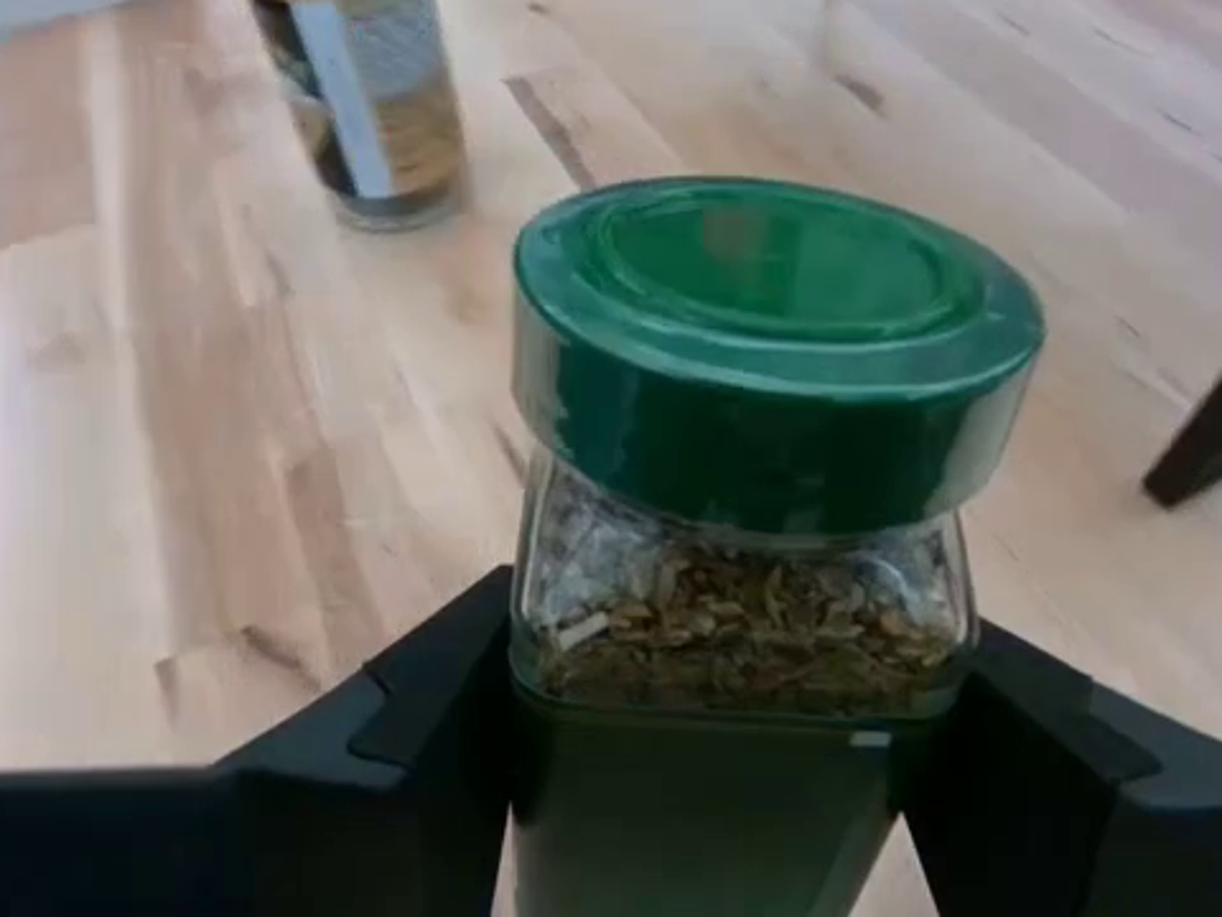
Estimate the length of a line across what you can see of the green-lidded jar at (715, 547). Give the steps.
Actual span ≈ 4.0 cm
Edge pixels: (521, 546), (964, 549)
Apparent span = √((964 - 521)² + (549 - 546)²) = 443 px
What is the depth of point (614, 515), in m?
0.069
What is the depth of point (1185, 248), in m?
0.291
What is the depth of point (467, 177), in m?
0.325
